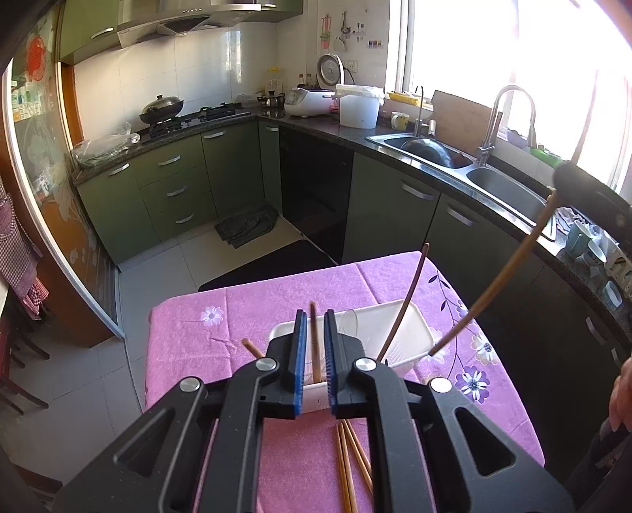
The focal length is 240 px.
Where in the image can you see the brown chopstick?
(314, 347)

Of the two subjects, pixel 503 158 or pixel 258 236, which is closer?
pixel 503 158

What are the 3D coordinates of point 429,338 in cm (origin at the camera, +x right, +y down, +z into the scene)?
(10.8, 7.5, 20.1)

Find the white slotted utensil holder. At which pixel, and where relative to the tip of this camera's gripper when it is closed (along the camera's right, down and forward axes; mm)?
[414,327], offset (98, 32, 85)

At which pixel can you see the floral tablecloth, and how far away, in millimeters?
(197,355), 337 millimeters

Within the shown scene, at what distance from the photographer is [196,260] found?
4.977 ft

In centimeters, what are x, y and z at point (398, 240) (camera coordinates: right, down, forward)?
(34.1, -7.5, 93.3)

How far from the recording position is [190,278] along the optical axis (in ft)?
4.59

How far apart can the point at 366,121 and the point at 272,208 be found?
1095 millimetres

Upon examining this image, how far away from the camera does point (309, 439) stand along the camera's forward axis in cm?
25.5

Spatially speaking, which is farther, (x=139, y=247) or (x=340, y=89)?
(x=139, y=247)

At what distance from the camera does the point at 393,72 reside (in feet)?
3.66

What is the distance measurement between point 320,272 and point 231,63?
2.03 metres

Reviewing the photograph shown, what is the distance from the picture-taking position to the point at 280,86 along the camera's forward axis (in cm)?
167.9

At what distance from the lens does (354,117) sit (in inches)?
41.03

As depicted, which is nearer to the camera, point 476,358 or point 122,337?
point 476,358

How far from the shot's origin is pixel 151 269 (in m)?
1.43

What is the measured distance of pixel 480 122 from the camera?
32.18 inches

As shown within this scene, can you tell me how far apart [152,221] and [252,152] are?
850 mm

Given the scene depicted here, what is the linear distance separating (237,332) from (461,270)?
72.6 cm

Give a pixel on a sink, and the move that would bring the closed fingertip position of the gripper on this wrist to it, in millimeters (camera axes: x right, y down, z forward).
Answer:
[493,186], offset (778, -349, 672)
